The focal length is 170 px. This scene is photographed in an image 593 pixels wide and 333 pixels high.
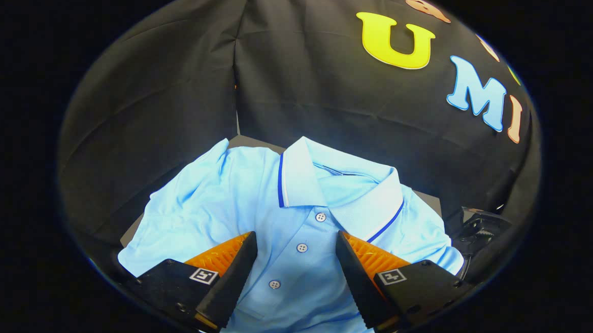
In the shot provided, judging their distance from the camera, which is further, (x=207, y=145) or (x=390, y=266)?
(x=207, y=145)

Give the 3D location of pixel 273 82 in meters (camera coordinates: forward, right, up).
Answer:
(0.572, -0.093, 0.377)

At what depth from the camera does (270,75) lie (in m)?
0.551

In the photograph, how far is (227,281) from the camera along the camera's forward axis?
6.5cm

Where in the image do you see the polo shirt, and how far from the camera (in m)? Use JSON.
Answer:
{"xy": [216, 205], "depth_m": 0.161}

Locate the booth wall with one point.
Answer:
(175, 83)

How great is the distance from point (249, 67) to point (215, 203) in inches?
24.21

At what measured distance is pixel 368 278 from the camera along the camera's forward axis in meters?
0.066

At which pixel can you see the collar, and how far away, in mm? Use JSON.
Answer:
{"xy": [297, 174], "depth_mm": 188}

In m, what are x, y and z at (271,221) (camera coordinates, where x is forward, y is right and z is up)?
(0.148, -0.024, -0.059)

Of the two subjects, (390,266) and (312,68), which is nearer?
(390,266)

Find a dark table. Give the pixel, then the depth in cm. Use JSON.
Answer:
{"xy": [426, 197], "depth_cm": 20.1}

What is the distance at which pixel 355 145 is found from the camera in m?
0.714

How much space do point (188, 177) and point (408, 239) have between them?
11.25 inches

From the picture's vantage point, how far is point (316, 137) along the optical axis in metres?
0.732

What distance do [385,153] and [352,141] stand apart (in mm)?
170

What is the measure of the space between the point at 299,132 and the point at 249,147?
0.502 m

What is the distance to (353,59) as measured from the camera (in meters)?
0.477

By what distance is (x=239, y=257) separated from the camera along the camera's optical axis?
0.095 metres

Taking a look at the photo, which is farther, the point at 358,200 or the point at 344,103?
the point at 344,103

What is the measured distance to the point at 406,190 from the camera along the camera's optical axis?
0.191m
